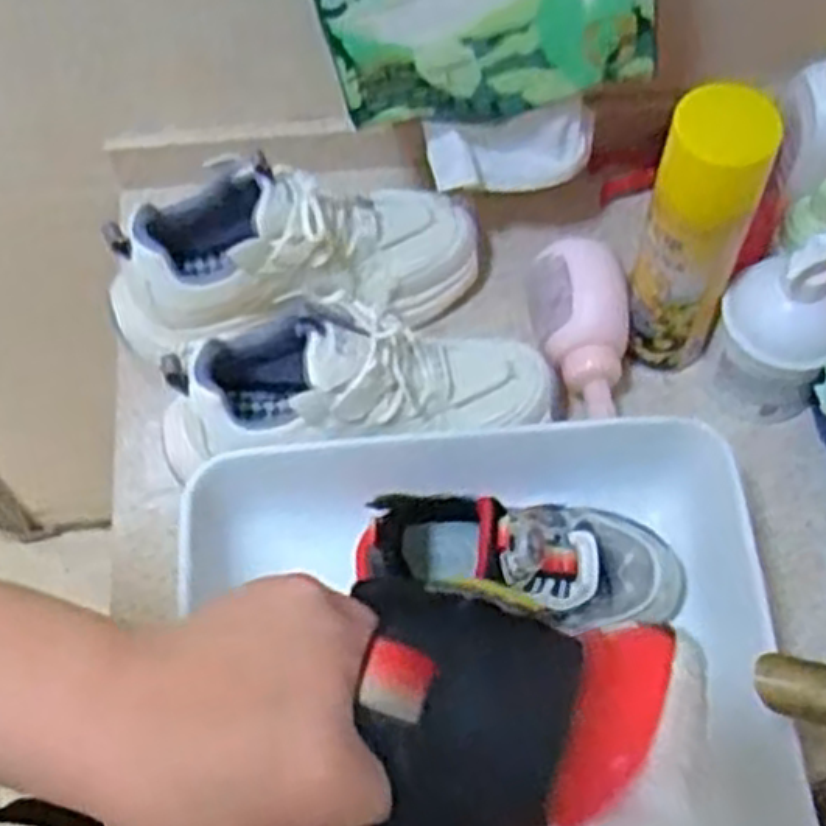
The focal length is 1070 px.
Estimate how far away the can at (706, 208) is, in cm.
69.0
